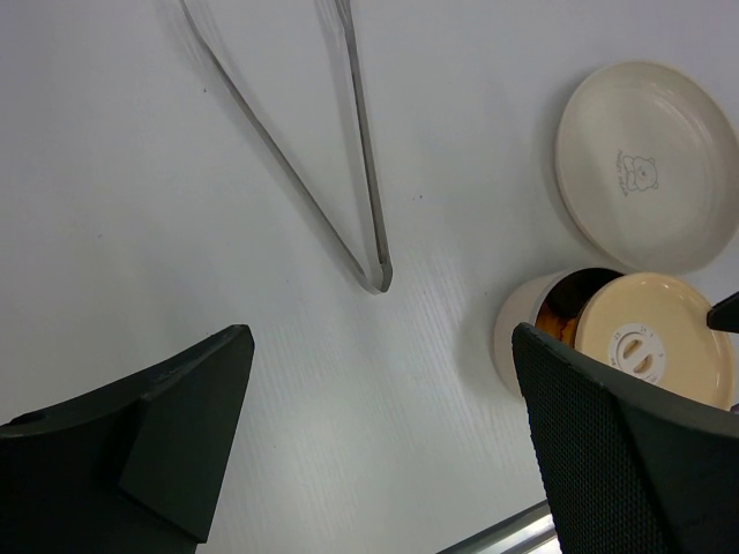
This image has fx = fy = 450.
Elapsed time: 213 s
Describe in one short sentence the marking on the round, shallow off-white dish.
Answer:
It has a small grey line drawing of a bear with some lettering beside it.
What's the depth to the spot at (53, 251)? Use millimeters. Just the number.
Answer:
310
What's the distance to the plate at (647, 163) from the camera position? Use millimeters. Just the number.
Answer:
422
Seen from the camera, which is farther off, the spot at (107, 166) or the spot at (516, 77)?
Answer:
spot at (516, 77)
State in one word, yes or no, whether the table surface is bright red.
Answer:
No
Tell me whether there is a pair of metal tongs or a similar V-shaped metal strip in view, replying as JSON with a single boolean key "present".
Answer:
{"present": true}
Which is farther out, the spot at (489, 447) or the spot at (127, 361)?
Answer:
spot at (489, 447)
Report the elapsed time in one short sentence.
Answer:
The elapsed time is 213 s.
